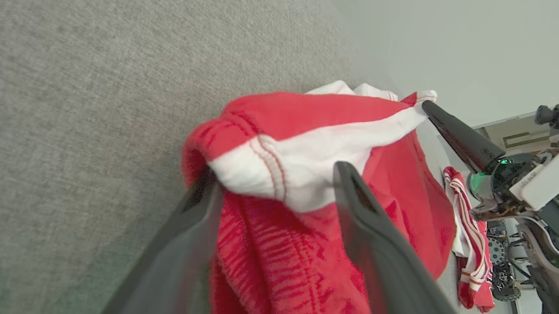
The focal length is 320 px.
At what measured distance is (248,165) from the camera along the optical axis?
0.288 ft

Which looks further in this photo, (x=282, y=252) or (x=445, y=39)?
(x=445, y=39)

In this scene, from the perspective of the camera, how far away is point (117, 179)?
0.108 metres

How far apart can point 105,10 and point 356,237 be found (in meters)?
0.122

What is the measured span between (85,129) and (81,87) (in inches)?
0.59

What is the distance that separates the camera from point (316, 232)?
108mm

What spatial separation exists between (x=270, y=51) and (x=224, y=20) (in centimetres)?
3.7

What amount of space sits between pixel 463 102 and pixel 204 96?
0.997 m

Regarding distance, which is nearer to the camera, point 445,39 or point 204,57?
point 204,57

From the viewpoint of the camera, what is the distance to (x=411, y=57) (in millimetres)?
793

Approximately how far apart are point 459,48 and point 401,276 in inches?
33.34

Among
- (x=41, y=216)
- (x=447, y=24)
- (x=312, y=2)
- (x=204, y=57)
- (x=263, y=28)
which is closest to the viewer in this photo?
(x=41, y=216)

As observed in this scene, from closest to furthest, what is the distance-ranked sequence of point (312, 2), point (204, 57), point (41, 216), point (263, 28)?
1. point (41, 216)
2. point (204, 57)
3. point (263, 28)
4. point (312, 2)

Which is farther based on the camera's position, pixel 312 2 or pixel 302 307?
pixel 312 2

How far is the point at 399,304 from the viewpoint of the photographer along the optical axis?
2.51 inches

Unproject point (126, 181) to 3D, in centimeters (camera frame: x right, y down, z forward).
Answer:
(-5.4, 0.8, 11.1)

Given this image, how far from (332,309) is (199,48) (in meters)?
0.126

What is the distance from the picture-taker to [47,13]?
101mm

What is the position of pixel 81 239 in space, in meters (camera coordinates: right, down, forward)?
(-0.062, 0.026, 0.097)

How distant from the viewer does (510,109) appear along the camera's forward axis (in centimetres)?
96.2

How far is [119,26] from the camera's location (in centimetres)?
12.1

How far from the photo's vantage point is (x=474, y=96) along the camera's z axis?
0.917 m

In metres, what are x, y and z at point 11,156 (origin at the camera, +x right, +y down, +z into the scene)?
(-0.077, 0.000, 0.087)
